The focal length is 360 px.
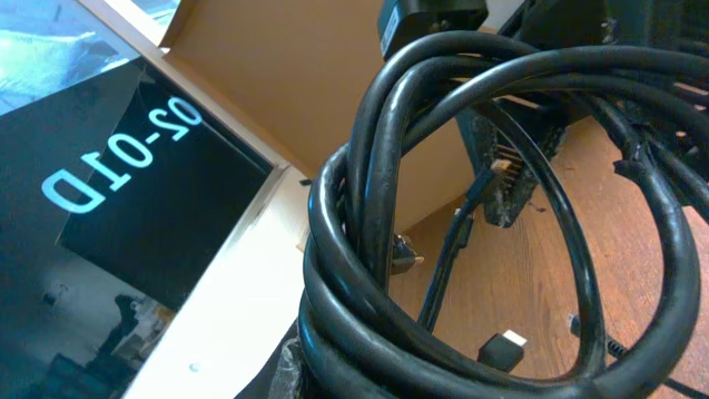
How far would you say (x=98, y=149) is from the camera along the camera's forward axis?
71.4cm

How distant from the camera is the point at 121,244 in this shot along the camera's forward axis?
645mm

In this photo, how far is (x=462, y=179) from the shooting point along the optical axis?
94.0 cm

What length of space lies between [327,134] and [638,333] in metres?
0.735

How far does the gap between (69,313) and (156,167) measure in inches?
13.30

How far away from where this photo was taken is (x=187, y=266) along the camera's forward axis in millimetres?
702

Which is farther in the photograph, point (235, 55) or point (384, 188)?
point (235, 55)

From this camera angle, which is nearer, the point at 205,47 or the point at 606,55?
the point at 606,55

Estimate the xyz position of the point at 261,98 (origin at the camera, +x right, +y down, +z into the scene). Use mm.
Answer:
(-238, -256, 919)

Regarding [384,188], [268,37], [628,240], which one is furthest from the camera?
[268,37]

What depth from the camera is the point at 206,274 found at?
712 millimetres

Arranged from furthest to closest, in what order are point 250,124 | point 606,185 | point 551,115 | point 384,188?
point 250,124 > point 606,185 > point 551,115 > point 384,188

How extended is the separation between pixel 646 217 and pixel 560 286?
0.157 meters

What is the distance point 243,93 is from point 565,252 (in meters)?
0.797

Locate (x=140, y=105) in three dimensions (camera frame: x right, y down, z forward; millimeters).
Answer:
(-501, -220, 841)

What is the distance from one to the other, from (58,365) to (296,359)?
0.630 m

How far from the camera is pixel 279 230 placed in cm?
84.9

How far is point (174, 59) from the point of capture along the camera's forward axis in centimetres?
90.7

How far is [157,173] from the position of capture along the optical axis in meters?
0.772

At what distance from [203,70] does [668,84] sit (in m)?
0.972

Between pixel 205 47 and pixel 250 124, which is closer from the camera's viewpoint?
pixel 205 47

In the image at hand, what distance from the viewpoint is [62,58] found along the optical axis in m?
0.773

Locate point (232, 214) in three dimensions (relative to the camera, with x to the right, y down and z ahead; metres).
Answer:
(-0.285, 0.035, 0.842)
